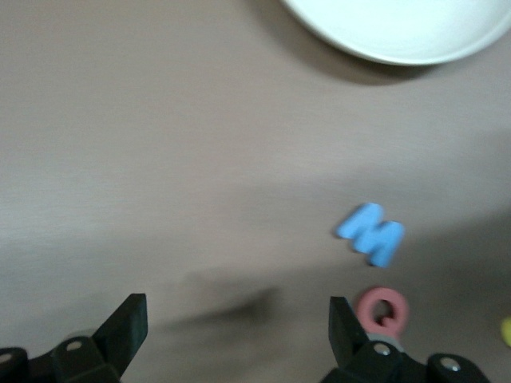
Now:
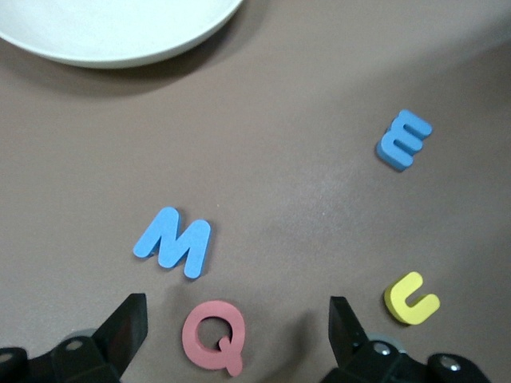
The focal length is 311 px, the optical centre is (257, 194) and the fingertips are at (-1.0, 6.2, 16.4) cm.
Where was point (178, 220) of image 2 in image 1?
[383, 218]
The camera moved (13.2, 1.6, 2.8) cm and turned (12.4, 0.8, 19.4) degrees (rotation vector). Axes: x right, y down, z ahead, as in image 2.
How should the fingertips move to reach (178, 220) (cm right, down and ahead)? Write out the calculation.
Match in image 1: (383, 218)
Lens distortion: small
Without the rotation = (383, 218) rotated by (-12.4, -0.8, -19.4) degrees = (393, 242)
Shift in x = 393 - 178 = 215 px
Pixels from centre = 393 - 257 = 136 px
Depth = (focal length · move right - pixels from centre · move ahead) / shift = (311 · 13.2 - 136 · 2.8) / 215 = (4105.2 - 380.8) / 215 = 3724.4 / 215 = 17.3 cm
Right of the camera = (x - centre x) · depth / focal length = (178 - 257) · 17.3 / 311 = -4.4 cm
Down from the camera = (y - centre y) · depth / focal length = (220 - 194) · 17.3 / 311 = 1.4 cm
From the fingertips = (right, down, depth) - fingertips = (-4.4, 1.4, 17.3) - (-1.0, 6.2, 16.4) = (-3.4, -4.8, 0.9) cm
Is that point where the fingertips would close? no
